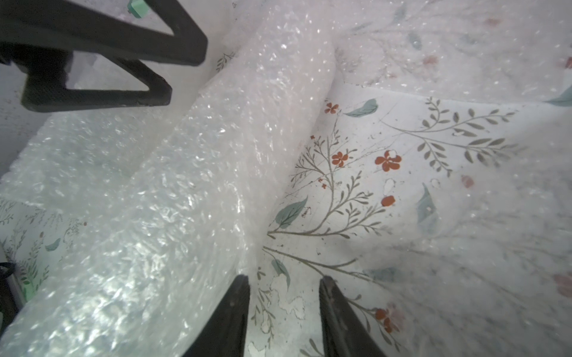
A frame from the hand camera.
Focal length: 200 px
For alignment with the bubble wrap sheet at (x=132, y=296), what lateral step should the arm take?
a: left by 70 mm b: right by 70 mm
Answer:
a
